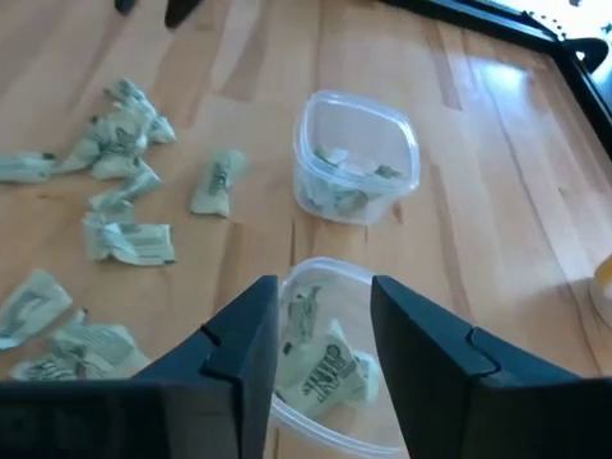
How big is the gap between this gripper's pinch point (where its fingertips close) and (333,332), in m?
0.123

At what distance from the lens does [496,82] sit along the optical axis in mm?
507

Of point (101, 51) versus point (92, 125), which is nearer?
point (92, 125)

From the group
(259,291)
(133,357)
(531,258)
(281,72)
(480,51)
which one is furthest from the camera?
(480,51)

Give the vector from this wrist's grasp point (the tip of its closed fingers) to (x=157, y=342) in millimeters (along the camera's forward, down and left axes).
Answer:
(114, 43, 88)

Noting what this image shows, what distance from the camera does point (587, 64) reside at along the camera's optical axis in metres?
0.578

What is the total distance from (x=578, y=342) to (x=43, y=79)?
443 millimetres

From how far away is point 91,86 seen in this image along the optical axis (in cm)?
31.9

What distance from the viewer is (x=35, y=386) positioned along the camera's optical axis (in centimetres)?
3.5

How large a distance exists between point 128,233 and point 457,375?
0.224 meters

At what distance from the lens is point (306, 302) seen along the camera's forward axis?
0.220m

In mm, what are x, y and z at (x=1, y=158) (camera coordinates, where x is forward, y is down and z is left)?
(254, -44, 191)

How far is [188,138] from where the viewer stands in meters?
0.315

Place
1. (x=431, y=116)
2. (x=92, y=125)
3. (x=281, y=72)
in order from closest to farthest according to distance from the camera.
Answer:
1. (x=92, y=125)
2. (x=281, y=72)
3. (x=431, y=116)

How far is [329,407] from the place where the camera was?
0.224 metres

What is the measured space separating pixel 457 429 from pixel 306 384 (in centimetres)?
16.7

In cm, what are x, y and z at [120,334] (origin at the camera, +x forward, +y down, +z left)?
(20.7, 5.3, 9.4)

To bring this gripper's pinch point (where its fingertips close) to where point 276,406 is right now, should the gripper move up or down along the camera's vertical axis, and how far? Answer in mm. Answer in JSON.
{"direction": "down", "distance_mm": 54}

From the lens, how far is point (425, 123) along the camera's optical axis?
0.414m

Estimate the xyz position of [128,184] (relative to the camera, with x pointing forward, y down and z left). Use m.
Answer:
(0.261, -0.029, 0.113)

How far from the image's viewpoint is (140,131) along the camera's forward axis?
0.279 metres

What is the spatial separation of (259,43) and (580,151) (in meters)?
0.370

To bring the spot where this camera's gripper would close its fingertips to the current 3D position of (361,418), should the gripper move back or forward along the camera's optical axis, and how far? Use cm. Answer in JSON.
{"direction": "forward", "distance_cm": 11.8}

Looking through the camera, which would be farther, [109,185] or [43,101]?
[43,101]

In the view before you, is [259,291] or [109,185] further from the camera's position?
[109,185]

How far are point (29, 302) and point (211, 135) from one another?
174 millimetres
